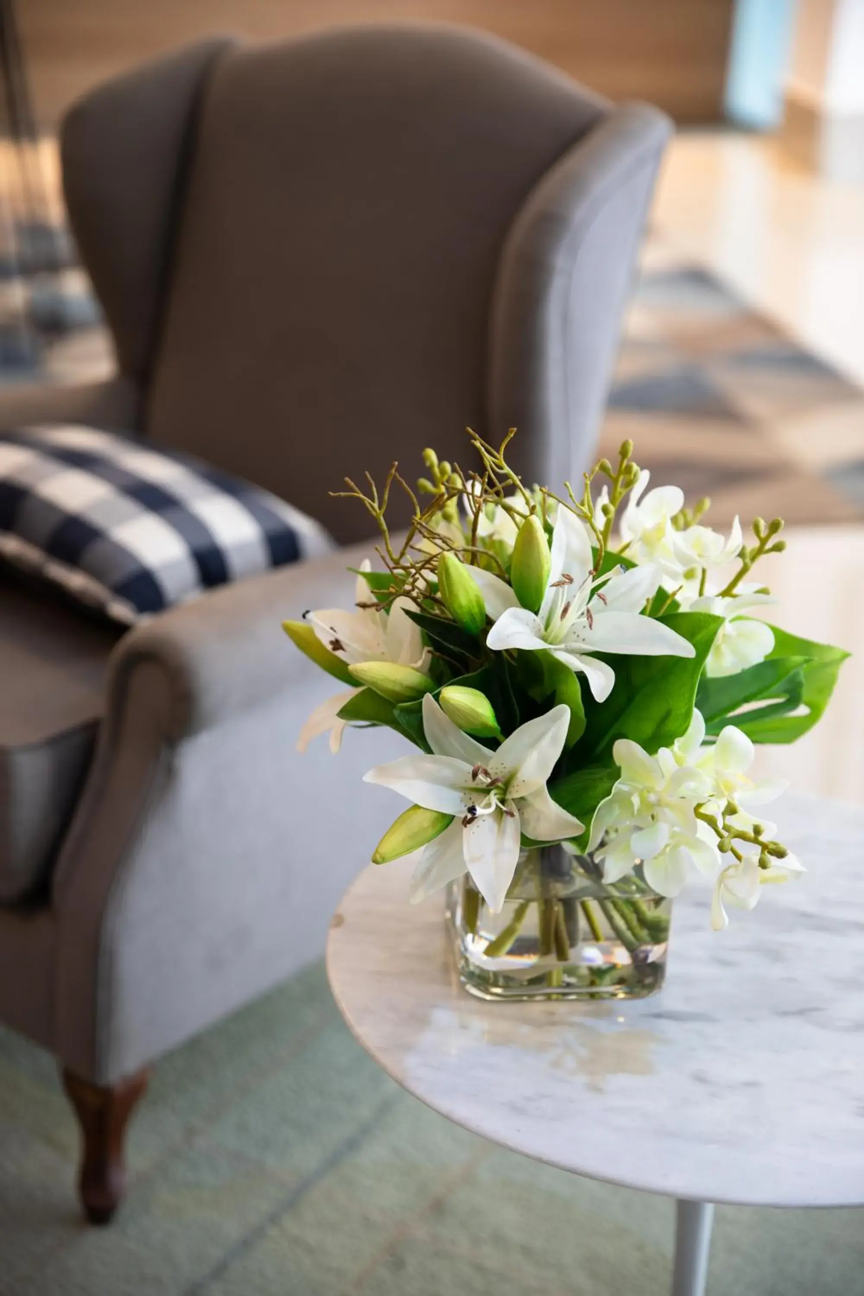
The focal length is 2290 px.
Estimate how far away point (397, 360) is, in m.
2.23
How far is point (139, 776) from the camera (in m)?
1.86
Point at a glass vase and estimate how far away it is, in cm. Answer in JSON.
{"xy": [561, 933], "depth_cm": 153.0}
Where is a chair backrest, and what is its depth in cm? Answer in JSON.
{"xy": [312, 240], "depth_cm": 230.9}
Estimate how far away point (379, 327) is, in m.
2.25
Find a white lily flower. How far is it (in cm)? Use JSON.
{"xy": [482, 800], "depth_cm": 142.6}
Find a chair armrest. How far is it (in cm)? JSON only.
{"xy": [208, 826], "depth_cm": 192.1}
